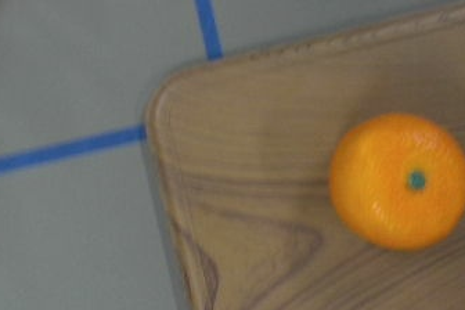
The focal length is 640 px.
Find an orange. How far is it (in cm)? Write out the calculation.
Pixel: (402, 181)
Endpoints: (401, 114), (401, 249)
Size in pixels = 249 - 114 = 135 px
Real size ~ 7.1 cm
Distance = focal length * real size / size in pixels = 640 * 7.1 / 135 = 33.7 cm
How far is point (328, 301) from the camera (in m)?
0.37
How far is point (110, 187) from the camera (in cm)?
39.6
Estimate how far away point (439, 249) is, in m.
0.37
